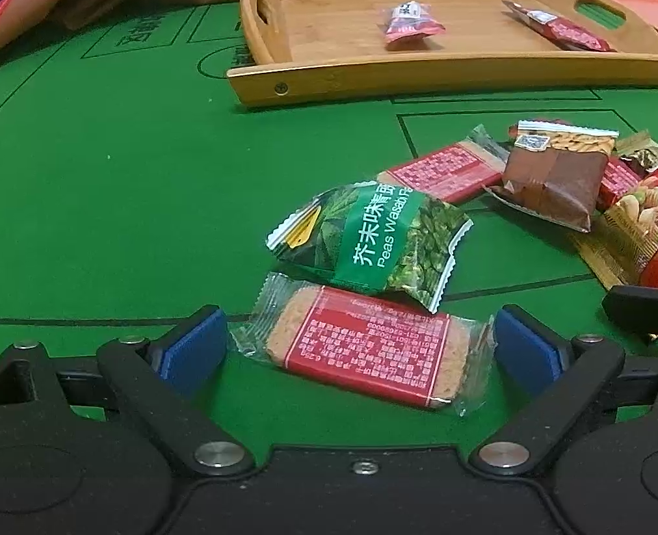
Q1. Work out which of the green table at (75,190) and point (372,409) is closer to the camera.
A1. point (372,409)

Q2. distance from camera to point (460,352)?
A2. 15.2 cm

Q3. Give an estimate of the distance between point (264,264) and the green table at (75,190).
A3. 12.6 cm

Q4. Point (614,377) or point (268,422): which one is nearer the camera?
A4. point (614,377)

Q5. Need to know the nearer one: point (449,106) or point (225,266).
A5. point (225,266)

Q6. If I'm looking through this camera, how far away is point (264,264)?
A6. 19.4 cm

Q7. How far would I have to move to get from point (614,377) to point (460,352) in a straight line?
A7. 7.1 cm

